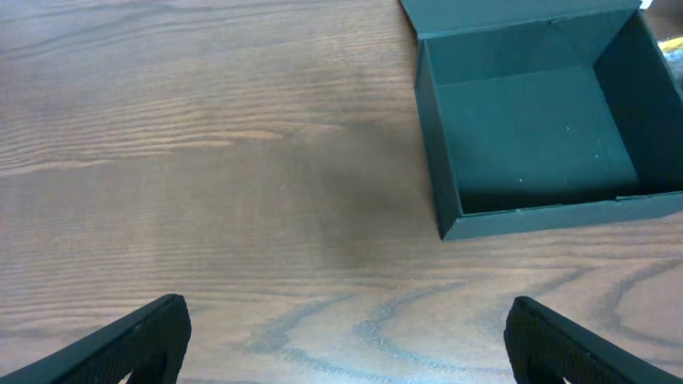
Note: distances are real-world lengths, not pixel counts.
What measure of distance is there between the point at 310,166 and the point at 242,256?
0.387 feet

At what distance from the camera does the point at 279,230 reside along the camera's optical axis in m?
0.361

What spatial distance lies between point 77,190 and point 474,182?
45.4 centimetres

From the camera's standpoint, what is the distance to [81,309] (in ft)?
1.179

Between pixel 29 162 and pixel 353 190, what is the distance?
41.5 cm

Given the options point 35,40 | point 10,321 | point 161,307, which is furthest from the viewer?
point 35,40

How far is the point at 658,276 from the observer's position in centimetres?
30.2

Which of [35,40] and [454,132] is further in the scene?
[35,40]

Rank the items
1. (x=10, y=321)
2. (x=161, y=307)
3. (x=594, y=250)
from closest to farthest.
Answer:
(x=161, y=307) → (x=594, y=250) → (x=10, y=321)

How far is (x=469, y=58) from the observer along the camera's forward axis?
13.90 inches

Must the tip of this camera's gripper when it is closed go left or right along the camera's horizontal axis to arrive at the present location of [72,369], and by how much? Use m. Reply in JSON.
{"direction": "left", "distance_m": 0.045}

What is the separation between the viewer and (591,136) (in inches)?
13.87

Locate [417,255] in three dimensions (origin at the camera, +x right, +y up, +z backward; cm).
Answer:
(7.1, -6.1, -33.5)

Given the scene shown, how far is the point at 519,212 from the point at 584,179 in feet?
0.445

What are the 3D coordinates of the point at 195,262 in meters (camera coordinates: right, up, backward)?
(-0.155, -0.073, -0.360)

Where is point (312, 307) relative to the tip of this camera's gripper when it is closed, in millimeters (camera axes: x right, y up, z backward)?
(-30, -76, -235)

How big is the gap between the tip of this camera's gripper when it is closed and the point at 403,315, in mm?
243

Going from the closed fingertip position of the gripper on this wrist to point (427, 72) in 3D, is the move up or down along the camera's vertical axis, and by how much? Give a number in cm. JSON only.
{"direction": "up", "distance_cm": 14.6}

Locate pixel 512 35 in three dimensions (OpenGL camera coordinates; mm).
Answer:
(161, 150, -328)

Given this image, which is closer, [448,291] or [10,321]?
[448,291]

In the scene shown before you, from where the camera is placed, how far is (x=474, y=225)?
28.3cm

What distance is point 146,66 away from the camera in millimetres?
462

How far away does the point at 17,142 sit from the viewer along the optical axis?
0.447m

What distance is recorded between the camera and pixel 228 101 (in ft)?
1.393

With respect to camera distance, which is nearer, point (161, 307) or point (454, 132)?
point (161, 307)

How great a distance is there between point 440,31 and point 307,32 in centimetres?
19.2

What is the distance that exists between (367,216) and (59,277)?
0.343 m
